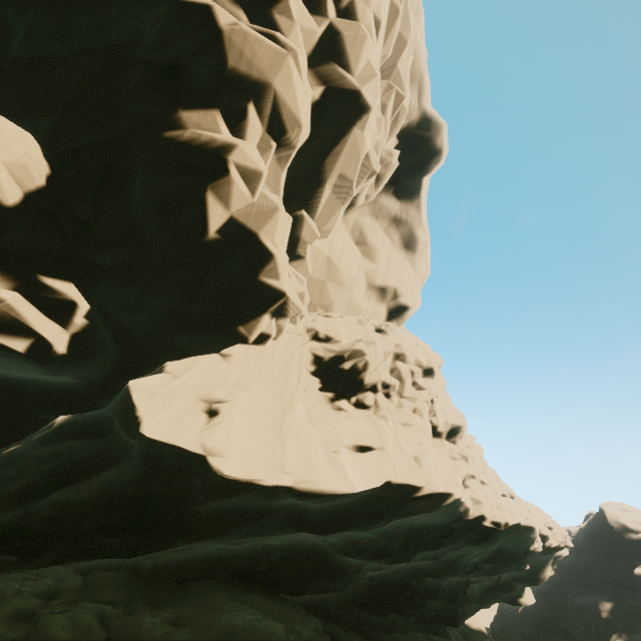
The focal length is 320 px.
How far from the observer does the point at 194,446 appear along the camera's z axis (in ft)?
19.5

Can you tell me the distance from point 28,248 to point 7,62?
5656 mm

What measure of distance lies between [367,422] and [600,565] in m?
63.3

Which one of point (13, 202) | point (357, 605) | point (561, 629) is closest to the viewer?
point (13, 202)

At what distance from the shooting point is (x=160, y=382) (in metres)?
7.91

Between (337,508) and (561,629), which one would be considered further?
(561,629)

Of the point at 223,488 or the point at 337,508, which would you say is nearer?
the point at 223,488

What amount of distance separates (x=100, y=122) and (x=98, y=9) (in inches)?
142

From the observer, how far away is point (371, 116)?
14773mm

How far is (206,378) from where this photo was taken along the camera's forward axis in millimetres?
8828

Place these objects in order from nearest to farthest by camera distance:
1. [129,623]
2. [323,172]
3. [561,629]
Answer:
[129,623] < [323,172] < [561,629]

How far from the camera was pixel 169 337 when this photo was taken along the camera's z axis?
11125 mm

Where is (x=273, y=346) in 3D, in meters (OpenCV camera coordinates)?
(-1.84, 1.01, 12.63)

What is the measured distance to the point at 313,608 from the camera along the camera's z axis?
18.3m

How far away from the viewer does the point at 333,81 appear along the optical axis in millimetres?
13125

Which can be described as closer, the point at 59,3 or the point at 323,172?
the point at 59,3

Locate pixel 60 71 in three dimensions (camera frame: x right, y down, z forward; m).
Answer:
(-7.30, -6.99, 9.00)

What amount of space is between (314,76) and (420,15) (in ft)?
49.2

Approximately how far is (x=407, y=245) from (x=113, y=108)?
22.9 meters

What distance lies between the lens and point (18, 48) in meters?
9.76

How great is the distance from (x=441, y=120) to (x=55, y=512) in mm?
29567

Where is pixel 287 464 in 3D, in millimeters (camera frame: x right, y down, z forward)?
(-642, 2833, 6316)

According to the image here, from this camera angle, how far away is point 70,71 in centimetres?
899
